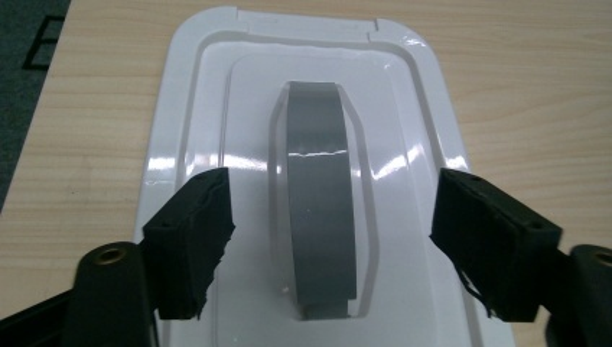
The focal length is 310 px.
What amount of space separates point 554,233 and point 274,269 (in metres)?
0.115

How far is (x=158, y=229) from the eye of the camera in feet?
0.216

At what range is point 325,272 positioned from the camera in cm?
12.5

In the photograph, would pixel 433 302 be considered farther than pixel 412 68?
No

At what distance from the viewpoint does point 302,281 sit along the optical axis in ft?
0.412

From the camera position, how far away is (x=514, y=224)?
0.069 metres

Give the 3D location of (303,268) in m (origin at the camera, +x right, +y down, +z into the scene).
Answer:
(-0.001, 0.037, 0.124)

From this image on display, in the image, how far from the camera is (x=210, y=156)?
0.555 feet

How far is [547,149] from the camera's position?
0.673 ft

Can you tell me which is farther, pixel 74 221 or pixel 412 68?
pixel 412 68

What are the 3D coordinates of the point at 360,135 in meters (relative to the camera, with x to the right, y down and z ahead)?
(0.031, -0.022, 0.181)

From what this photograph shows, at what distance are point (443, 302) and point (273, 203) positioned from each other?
97 millimetres

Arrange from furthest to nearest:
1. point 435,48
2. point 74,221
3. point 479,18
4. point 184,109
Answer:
point 479,18 → point 435,48 → point 184,109 → point 74,221

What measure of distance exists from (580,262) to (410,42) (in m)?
0.187

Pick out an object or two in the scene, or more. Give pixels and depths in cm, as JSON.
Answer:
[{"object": "grey handle", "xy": [322, 188], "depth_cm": 12.4}, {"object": "lid", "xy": [210, 87], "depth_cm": 18.4}]

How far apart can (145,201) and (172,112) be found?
5.1 cm

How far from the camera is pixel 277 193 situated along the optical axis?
0.547 ft

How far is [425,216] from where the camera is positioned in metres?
0.171
